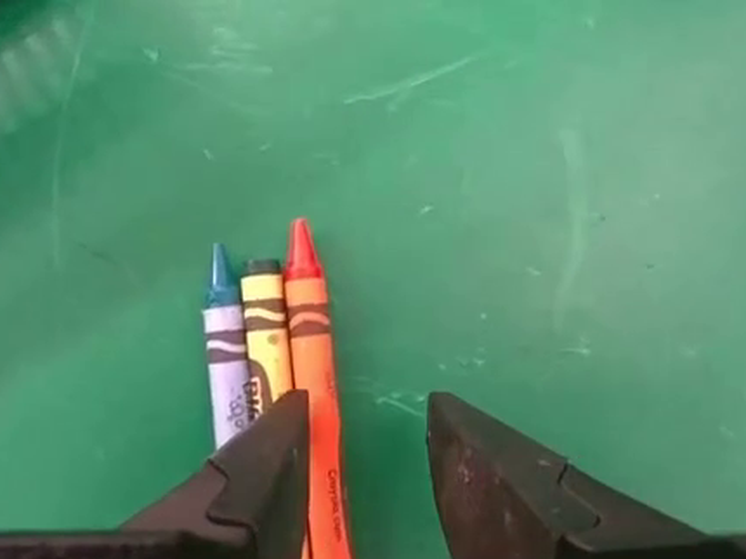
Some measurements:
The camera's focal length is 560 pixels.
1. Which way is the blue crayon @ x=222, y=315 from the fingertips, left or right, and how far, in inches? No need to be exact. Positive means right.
-1
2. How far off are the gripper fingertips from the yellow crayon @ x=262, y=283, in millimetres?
34
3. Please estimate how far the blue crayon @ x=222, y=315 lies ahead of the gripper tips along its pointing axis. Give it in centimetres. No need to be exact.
1
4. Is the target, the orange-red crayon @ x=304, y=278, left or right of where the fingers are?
left
